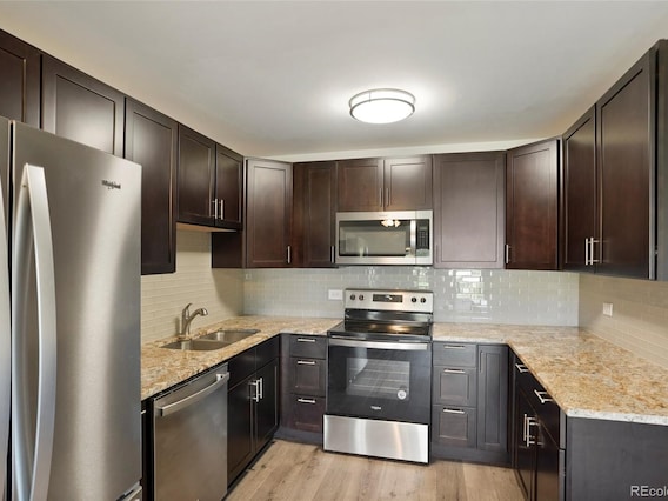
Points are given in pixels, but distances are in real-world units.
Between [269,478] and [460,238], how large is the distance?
226 cm

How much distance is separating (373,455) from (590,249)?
2047 mm

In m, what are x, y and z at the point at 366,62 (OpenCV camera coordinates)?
(0.17, -0.96, 1.95)

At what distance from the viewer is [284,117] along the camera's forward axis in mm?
2714

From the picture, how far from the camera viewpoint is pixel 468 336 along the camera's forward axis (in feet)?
9.24

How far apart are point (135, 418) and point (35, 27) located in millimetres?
1705

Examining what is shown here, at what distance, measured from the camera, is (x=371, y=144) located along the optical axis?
11.2 feet

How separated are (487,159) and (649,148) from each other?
163 cm

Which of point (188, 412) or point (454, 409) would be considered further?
point (454, 409)

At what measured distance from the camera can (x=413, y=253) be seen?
10.2 ft

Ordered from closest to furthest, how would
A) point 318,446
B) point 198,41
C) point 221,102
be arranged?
point 198,41
point 221,102
point 318,446

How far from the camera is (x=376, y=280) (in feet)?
11.7

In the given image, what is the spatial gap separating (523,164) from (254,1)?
2.26 metres

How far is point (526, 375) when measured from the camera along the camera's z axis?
2.25 meters

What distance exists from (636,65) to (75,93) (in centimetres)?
234

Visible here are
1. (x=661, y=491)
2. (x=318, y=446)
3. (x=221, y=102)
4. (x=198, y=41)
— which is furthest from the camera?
(x=318, y=446)

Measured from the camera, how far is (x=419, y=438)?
2.80m

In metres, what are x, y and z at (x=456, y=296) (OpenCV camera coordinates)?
(1.09, 0.41, 3.39)

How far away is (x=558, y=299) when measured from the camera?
320 centimetres

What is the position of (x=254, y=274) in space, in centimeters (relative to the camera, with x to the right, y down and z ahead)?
(-81, 25, 390)

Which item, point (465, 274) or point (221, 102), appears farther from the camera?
point (465, 274)

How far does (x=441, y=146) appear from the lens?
3.44m

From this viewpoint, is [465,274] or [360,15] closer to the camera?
[360,15]
